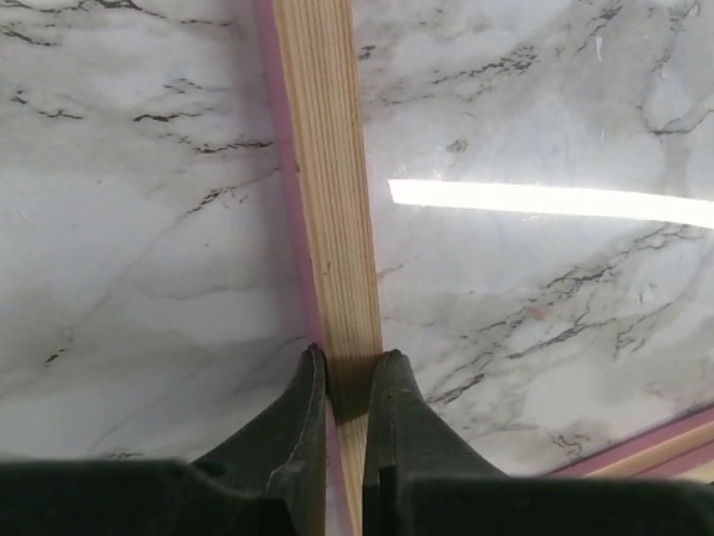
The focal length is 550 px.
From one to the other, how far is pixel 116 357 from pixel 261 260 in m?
0.043

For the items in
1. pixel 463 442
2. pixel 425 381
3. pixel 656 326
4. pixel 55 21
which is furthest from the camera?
pixel 656 326

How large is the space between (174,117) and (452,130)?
0.230 feet

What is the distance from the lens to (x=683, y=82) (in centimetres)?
17.2

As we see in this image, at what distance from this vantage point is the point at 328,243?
5.12 inches

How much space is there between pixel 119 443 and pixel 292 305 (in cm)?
5.9

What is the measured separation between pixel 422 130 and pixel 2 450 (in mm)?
132

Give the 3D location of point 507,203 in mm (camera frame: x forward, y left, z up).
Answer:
(164, -45, 19)

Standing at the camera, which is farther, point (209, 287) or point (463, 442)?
point (209, 287)

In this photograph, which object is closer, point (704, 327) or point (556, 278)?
point (556, 278)

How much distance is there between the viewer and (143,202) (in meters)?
0.128

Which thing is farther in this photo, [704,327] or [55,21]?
[704,327]

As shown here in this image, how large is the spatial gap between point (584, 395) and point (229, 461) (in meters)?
0.172

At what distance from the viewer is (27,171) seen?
0.118 metres

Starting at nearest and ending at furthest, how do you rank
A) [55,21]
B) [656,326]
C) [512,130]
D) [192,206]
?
[55,21] → [192,206] → [512,130] → [656,326]

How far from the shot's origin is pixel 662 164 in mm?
181

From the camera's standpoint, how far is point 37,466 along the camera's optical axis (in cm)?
3.5

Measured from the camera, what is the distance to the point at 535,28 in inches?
5.80

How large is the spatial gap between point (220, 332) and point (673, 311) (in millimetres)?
174

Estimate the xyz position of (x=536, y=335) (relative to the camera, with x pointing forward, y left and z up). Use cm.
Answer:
(18.8, -6.3, -2.3)

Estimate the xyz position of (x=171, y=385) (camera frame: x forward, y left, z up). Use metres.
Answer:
(0.146, 0.049, -0.031)

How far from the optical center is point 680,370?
0.746ft

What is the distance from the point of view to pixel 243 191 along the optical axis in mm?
135
